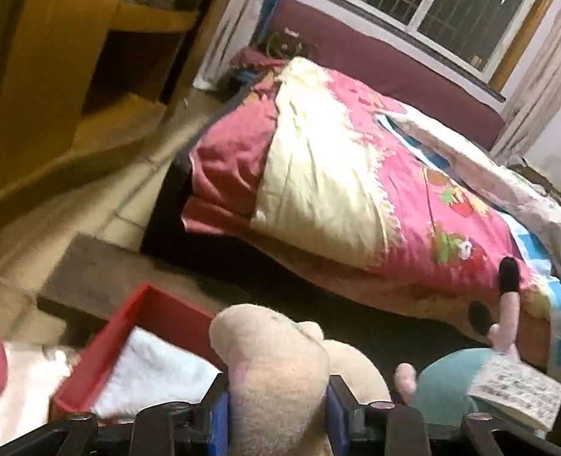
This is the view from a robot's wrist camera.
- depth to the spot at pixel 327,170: 601 millimetres.
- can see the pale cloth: Yes.
